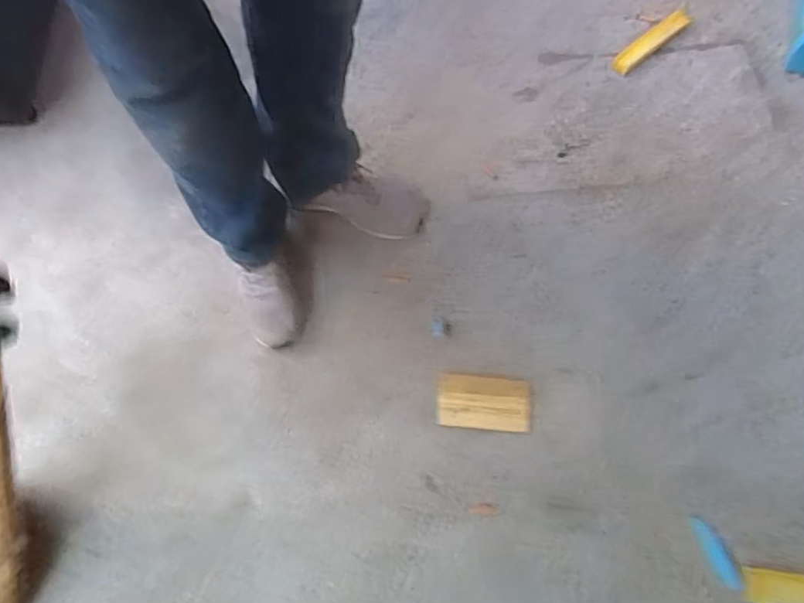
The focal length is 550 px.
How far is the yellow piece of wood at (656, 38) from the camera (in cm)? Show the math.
Edge pixels: (614, 70), (686, 13)
Real size ≈ 19.0 cm
Apparent size = √((686 - 614)² + (70 - 13)²) = 92 px
Depth = focal length × real size / apparent size = 550 × 19.0 / 92 = 113.6 cm
